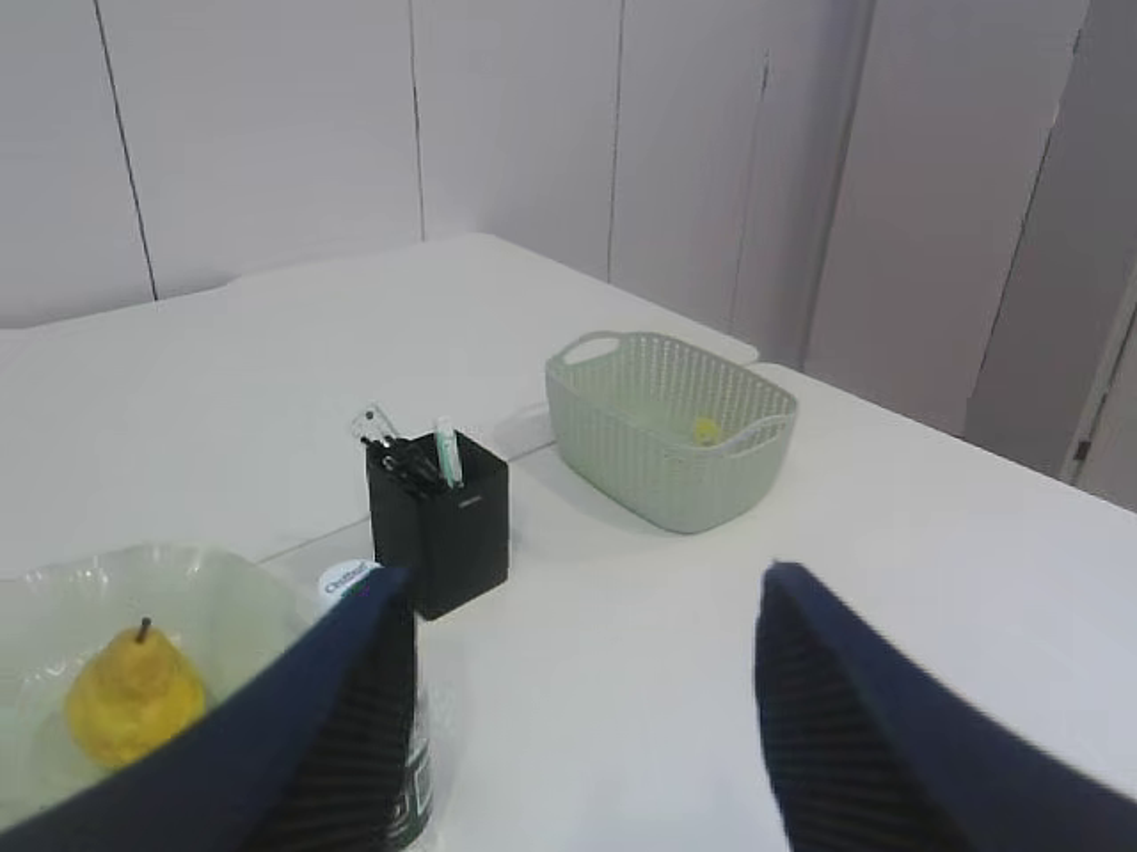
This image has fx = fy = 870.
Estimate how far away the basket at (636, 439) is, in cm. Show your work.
Actual size ~ 21.2 cm
Edges: (546, 378), (774, 479)
Size in the image = sqrt((774 - 546)**2 + (479 - 378)**2) = 249 px
Depth = focal length * actual size / size in the image = 870 * 21.2 / 249 = 74.1 cm
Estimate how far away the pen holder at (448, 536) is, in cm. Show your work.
Actual size ~ 9.6 cm
Edges: (374, 532), (506, 521)
Size in the image = sqrt((506 - 374)**2 + (532 - 521)**2) = 132 px
Depth = focal length * actual size / size in the image = 870 * 9.6 / 132 = 63.3 cm
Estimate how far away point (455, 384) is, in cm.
93.9
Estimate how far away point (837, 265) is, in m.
2.020
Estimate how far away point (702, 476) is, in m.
0.676
